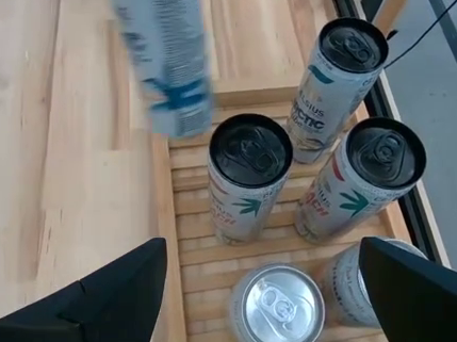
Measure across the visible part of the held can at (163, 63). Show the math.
True span ≈ 5.0 cm
Endpoints: (135, 69), (207, 56)
Span in the image = sqrt((207 - 135)^2 + (69 - 56)^2) = 73 px
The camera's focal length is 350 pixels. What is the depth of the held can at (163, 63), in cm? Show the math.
Distance from the camera = focal length * true span / span in the image = 350 * 5.0 / 73 = 24.0 cm
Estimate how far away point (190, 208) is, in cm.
37.4
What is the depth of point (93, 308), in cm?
6.4
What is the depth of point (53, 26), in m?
0.458
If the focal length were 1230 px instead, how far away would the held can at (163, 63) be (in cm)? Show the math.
Distance from the camera = focal length * true span / span in the image = 1230 * 5.0 / 73 = 84.2 cm
